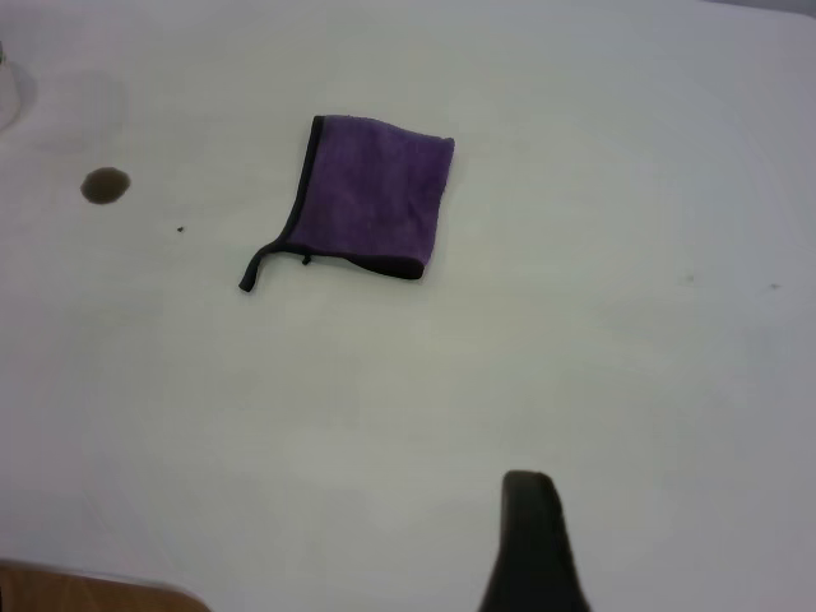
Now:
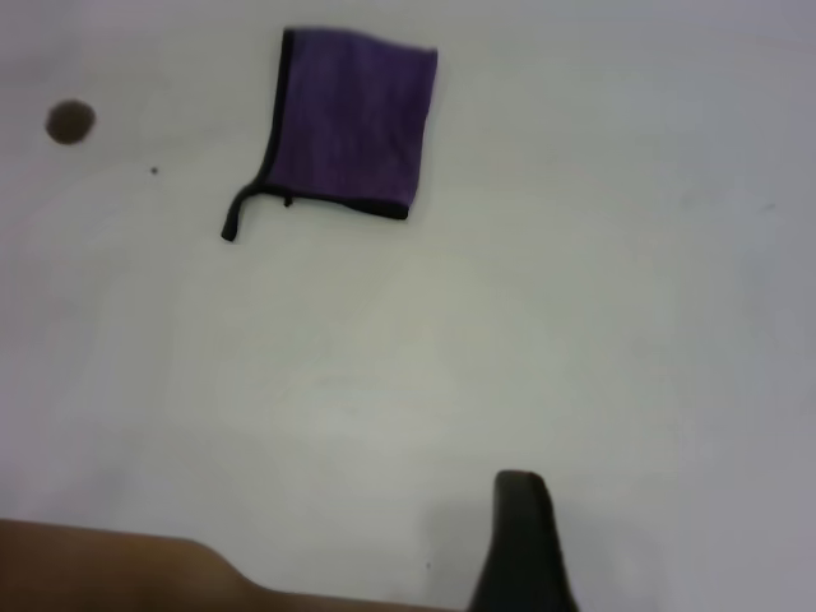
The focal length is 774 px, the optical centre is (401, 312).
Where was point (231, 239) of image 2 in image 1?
[249, 290]
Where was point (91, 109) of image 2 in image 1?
[126, 176]
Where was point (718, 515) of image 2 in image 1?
[754, 581]
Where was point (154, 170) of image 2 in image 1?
[181, 229]
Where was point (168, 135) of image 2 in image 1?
[198, 201]
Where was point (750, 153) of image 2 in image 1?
[751, 238]
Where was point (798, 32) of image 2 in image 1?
[785, 142]
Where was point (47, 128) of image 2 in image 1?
[83, 190]
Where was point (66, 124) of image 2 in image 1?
[102, 188]
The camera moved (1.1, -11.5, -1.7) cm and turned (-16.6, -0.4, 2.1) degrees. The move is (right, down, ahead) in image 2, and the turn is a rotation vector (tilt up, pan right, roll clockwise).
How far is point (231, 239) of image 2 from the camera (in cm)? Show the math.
Match in image 1: (249, 290)
Lens distortion: small
With the camera's turn undone = (249, 290) rotated by (16.6, 0.4, -2.1) degrees = (242, 63)
Disparity in y = 63 − 239 = -176 px
Pixels from centre = 63 − 312 = -249 px
Depth = (focal length × move down − pixels from centre × move ahead) ÷ disparity = (774 × (-11.5) − (-249) × (-1.7)) ÷ (-176) = (-8901 − 423.3) ÷ (-176) = -9324.3 ÷ (-176) = 53.0 cm
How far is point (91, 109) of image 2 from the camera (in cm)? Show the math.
Match in image 1: (126, 176)
Lens distortion: small
With the camera's turn undone = (126, 176) rotated by (16.6, 0.4, -2.1) degrees = (96, -63)
Disparity in y = -63 − 109 = -172 px
Pixels from centre = -63 − 312 = -375 px
Depth = (focal length × move down − pixels from centre × move ahead) ÷ disparity = (774 × (-11.5) − (-375) × (-1.7)) ÷ (-172) = (-8901 − 637.5) ÷ (-172) = -9538.5 ÷ (-172) = 55.5 cm
